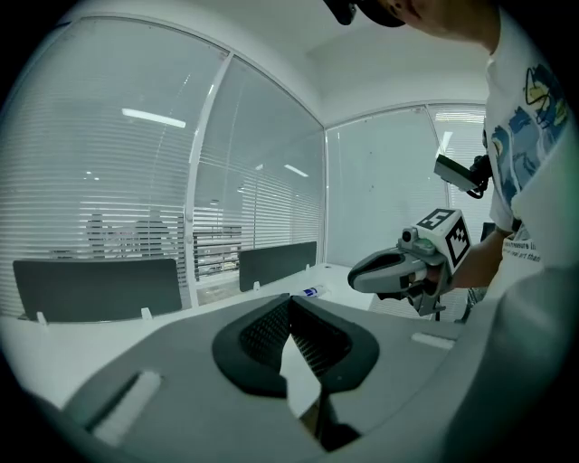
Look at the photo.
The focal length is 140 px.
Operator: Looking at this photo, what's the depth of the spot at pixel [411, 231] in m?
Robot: The spot at pixel [411, 231] appears at a camera distance of 0.189 m.
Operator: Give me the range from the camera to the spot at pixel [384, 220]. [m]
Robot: The distance between the lens and the spot at pixel [384, 220] is 1.056 m.
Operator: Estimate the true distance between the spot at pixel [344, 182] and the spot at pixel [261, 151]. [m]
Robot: The distance from the spot at pixel [344, 182] to the spot at pixel [261, 151] is 0.890 m.
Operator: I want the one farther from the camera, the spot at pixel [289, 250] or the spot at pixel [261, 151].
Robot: When the spot at pixel [289, 250] and the spot at pixel [261, 151] are compared by camera distance, the farther is the spot at pixel [289, 250].
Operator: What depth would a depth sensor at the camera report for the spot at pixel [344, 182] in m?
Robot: The distance between the lens and the spot at pixel [344, 182] is 1.302 m.
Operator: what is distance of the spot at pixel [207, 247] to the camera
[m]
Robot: The spot at pixel [207, 247] lies at roughly 0.589 m from the camera.
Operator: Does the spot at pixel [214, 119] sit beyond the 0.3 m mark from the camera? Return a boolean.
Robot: true
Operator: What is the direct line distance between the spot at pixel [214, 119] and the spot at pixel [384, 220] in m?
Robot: Between the spot at pixel [214, 119] and the spot at pixel [384, 220], the distance is 1.423 m.
